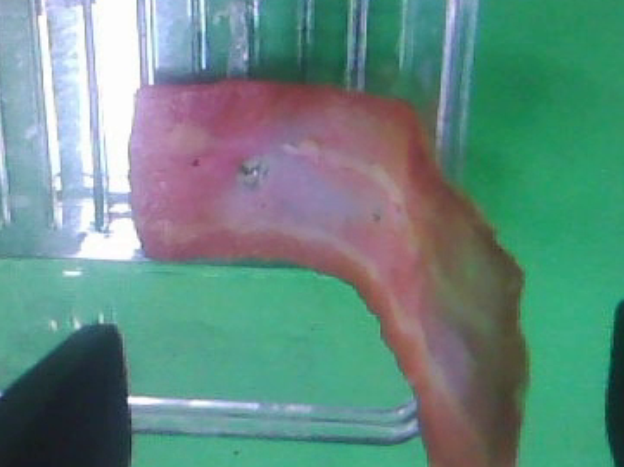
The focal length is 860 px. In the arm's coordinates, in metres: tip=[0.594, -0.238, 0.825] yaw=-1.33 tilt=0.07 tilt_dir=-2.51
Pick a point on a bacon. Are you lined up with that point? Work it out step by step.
Bacon: at (317, 199)
Where the gripper would land: (339, 172)
Offset right in the image ≈ -0.004 m
Offset up in the image ≈ -0.008 m
Image right, in the arm's axes = (cos(yaw), sin(yaw)) = (cos(-1.33), sin(-1.33)) = (0.238, -0.971)
Image up, in the arm's axes = (-sin(yaw), cos(yaw)) = (0.971, 0.238)
Move = offset right × image right + offset up × image up = -0.004 × (0.238, -0.971) + (-0.008) × (0.971, 0.238) = (-0.009, 0.002) m
New position = tip + move = (0.594, -0.238) + (-0.009, 0.002) = (0.585, -0.236) m
Distance to move = √((-0.009)² + 0.002²) = 0.009 m
Lined up (within 0.02 m)? 0.009 < 0.02, so yes
